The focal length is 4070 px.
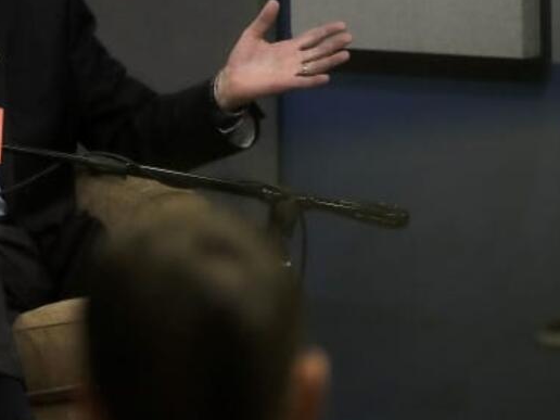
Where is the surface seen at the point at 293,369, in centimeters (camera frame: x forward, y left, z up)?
(238, -1, -9)

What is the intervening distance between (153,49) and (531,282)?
4.05ft

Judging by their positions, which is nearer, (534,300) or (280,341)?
(280,341)

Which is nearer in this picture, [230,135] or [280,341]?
[280,341]

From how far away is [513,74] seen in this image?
727 centimetres

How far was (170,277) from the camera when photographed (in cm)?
234

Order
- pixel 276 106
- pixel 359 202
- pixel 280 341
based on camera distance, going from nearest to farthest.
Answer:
pixel 280 341 → pixel 359 202 → pixel 276 106

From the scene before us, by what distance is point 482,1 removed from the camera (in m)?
7.37

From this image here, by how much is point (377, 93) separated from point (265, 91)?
38.3 inches

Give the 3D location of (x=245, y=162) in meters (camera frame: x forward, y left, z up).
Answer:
(8.15, 0.07, 0.10)

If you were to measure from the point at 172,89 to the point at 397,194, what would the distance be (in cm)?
69

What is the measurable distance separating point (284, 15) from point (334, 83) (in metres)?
0.22

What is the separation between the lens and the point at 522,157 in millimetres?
7273

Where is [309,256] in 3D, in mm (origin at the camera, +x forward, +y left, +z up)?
(8132, -59, -93)

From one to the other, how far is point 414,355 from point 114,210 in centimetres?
84

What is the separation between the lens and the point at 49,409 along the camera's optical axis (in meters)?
6.51

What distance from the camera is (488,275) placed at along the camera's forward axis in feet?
24.4

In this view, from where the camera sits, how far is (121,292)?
7.73ft

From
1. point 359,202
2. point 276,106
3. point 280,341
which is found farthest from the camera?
point 276,106

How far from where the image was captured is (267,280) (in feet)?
7.73

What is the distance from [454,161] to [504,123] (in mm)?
219

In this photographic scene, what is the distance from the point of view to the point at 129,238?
2431mm
